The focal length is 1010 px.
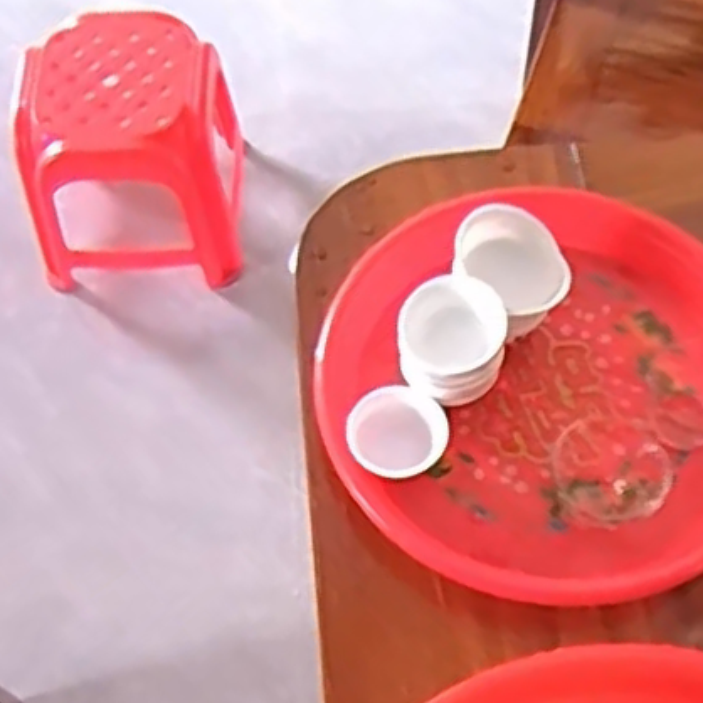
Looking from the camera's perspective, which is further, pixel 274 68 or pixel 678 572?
pixel 274 68

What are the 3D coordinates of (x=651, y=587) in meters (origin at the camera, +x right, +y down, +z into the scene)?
(0.153, 0.121, 0.508)

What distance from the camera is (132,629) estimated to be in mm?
1214

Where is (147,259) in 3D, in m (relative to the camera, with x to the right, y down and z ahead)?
(-0.299, -0.130, 1.483)

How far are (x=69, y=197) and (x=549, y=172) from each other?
1051 millimetres

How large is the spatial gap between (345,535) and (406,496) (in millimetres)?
42

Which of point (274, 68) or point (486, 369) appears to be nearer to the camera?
point (486, 369)

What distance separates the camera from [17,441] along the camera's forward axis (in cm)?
140.1

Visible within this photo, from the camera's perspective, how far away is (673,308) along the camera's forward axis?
24.24 inches

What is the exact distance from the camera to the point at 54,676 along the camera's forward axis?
1.19 metres

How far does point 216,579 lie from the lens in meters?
1.24

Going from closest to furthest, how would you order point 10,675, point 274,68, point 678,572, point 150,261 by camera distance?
point 678,572, point 10,675, point 150,261, point 274,68

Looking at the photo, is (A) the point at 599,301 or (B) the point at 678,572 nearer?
(B) the point at 678,572

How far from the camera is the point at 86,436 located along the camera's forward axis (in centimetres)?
140.2

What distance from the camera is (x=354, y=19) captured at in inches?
68.49

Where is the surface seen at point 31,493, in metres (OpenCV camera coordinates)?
(-0.440, 0.195, 1.352)

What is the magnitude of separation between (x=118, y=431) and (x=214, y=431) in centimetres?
13.8

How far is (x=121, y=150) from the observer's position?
1335 mm

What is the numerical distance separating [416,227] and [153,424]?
860 millimetres

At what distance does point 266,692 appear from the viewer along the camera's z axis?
1204 mm

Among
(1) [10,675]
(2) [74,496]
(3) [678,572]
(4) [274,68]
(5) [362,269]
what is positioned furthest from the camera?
(4) [274,68]

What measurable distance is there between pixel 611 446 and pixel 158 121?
944 mm

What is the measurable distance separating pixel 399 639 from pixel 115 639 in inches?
30.91
